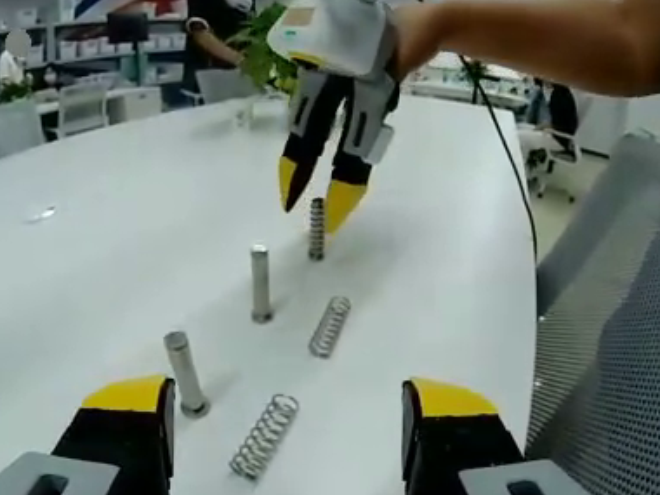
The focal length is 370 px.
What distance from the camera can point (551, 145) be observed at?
298.8cm

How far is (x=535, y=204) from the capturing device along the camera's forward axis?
9.538 feet

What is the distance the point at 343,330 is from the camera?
10.20 inches

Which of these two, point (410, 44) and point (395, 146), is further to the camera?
point (395, 146)

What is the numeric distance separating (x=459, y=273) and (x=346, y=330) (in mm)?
134

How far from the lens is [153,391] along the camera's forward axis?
92 mm

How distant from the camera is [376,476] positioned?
15.9cm

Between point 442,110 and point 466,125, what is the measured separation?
34.7 cm

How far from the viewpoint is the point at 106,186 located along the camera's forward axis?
503 mm

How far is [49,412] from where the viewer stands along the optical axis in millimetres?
159

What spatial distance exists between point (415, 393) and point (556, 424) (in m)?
0.179

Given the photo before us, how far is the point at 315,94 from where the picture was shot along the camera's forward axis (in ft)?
0.904

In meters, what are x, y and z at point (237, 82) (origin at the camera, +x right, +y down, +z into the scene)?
(-0.361, -0.647, 1.309)

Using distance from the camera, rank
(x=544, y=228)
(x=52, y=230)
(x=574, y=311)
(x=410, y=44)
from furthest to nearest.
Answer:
1. (x=544, y=228)
2. (x=52, y=230)
3. (x=574, y=311)
4. (x=410, y=44)

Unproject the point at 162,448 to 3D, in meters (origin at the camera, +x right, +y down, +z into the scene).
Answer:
(-0.041, 0.053, 0.077)

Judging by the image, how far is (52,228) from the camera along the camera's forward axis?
14.52 inches

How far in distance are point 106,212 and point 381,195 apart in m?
0.372

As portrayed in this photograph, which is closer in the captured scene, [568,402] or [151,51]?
[568,402]

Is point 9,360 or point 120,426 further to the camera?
point 9,360

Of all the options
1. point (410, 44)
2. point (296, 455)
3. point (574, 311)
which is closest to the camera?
point (296, 455)

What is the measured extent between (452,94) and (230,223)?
362.2 centimetres

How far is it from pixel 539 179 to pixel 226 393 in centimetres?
381.3

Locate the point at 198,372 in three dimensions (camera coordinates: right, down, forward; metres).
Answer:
(-0.081, 0.081, 0.213)
